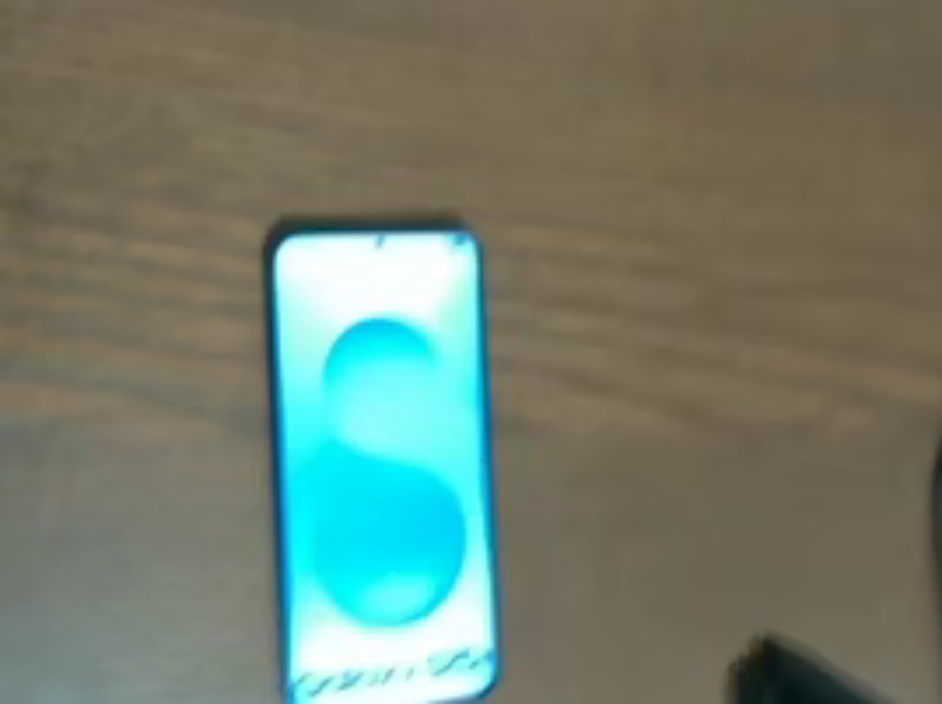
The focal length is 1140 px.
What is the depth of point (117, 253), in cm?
35.2
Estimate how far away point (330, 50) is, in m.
0.381
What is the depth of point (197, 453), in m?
0.359
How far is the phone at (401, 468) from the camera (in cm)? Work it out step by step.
True size ≈ 7.3 cm
Endpoints: (277, 473), (487, 466)
Size in the image = sqrt((487 - 277)^2 + (473 - 466)^2) = 210 px
Depth = focal length * true size / size in the image = 1140 * 7.3 / 210 = 39.6 cm
